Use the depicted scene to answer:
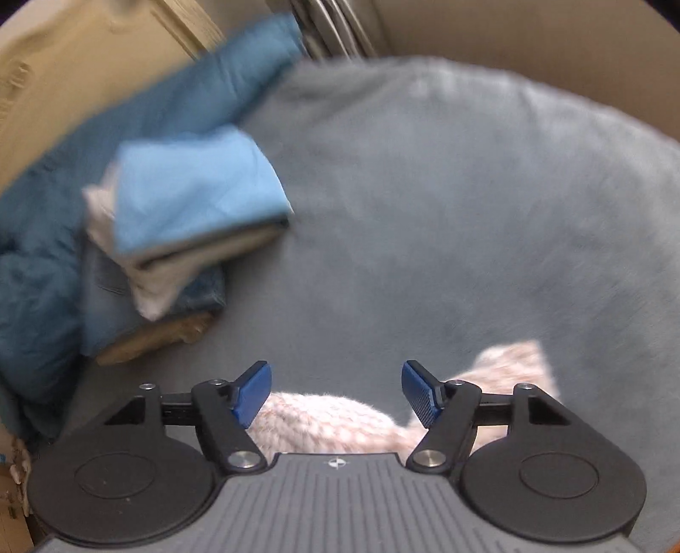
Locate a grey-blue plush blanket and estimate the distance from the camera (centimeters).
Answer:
(446, 203), 37.2 centimeters

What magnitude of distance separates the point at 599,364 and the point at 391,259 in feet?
0.89

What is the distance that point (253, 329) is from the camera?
42.1 cm

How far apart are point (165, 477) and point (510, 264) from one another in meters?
0.36

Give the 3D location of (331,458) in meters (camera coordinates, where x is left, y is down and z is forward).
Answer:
(0.001, 0.036, 0.064)

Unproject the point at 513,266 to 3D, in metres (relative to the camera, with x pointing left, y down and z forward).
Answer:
(-0.196, -0.033, 0.312)

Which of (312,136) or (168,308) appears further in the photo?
(312,136)

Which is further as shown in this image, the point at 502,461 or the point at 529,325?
the point at 529,325

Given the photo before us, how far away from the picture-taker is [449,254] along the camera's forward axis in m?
0.35

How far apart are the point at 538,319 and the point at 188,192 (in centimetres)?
45.0

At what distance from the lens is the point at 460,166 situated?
38.3cm

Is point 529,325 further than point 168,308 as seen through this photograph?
No

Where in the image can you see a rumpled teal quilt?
[38,272]

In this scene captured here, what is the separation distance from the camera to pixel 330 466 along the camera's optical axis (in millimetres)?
61

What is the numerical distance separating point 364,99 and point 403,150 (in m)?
0.18

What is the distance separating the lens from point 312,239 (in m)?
0.43

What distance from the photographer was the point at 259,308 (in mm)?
429

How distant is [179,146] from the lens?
1.431 ft

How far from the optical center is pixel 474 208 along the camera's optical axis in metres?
0.35
